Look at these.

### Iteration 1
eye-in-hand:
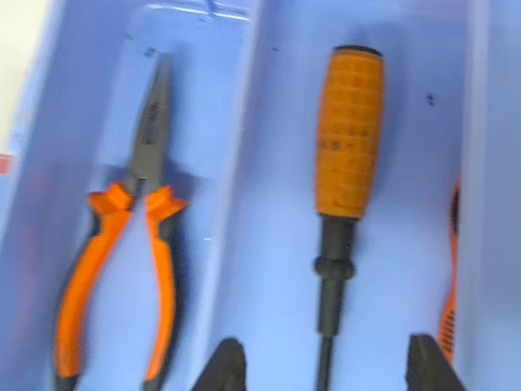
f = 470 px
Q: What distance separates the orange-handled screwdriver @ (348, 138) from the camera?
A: 0.182m
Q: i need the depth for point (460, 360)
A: 0.147m
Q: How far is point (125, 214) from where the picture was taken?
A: 0.268m

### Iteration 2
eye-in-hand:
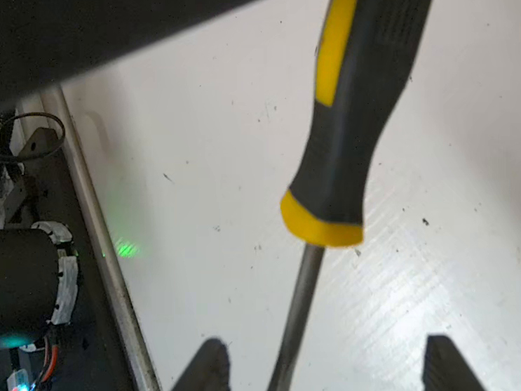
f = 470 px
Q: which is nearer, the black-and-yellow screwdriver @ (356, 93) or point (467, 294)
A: the black-and-yellow screwdriver @ (356, 93)
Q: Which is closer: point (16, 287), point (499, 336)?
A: point (499, 336)
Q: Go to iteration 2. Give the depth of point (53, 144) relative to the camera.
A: 0.351m
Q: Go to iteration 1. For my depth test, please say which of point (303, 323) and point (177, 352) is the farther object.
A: point (177, 352)
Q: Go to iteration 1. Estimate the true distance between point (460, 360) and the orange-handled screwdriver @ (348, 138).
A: 0.080m
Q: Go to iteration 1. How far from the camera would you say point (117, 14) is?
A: 0.268m
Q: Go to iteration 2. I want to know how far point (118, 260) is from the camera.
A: 0.313m
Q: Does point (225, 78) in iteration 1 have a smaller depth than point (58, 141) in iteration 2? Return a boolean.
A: true
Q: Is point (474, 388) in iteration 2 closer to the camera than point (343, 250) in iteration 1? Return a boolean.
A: true
